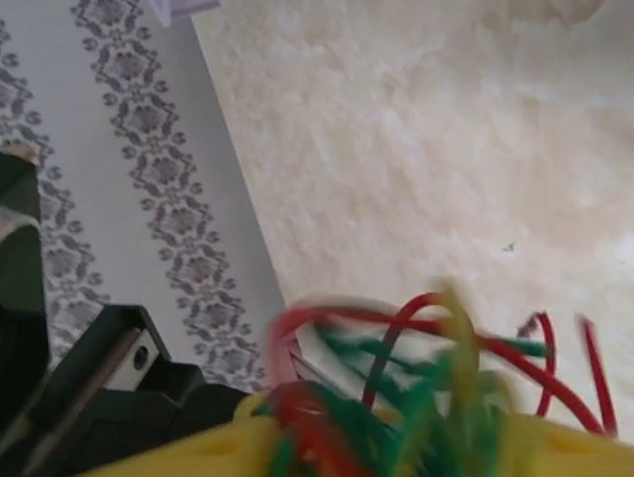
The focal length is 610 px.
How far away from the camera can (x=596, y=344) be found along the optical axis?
0.242 metres

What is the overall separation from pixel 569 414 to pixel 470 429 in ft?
0.709

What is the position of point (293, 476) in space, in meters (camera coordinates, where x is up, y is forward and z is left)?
(-0.035, 0.092, 0.003)

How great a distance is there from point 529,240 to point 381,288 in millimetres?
183

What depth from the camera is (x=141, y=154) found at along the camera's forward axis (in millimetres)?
696

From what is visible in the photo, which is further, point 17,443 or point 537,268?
point 537,268

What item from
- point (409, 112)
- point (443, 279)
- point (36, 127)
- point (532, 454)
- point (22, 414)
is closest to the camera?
point (532, 454)

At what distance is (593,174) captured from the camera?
211 mm

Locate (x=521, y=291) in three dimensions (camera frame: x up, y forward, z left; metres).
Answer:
(-0.025, 0.277, -0.096)

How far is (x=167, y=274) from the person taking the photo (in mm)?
716

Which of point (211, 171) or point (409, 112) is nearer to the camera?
point (409, 112)

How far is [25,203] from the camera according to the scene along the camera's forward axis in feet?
0.320

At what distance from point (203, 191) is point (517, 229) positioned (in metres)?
0.511

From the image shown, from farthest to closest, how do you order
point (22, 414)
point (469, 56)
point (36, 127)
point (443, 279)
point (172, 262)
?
point (172, 262)
point (36, 127)
point (443, 279)
point (469, 56)
point (22, 414)

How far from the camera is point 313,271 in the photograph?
1.854ft

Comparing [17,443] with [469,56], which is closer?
[17,443]

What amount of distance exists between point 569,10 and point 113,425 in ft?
0.598

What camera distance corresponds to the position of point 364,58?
335 mm

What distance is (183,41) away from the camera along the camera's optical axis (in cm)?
70.0

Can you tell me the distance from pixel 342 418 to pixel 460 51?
0.200 m

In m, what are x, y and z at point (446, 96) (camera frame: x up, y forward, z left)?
(0.066, 0.277, -0.060)

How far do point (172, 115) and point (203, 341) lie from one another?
263 mm

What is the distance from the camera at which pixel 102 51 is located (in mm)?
673
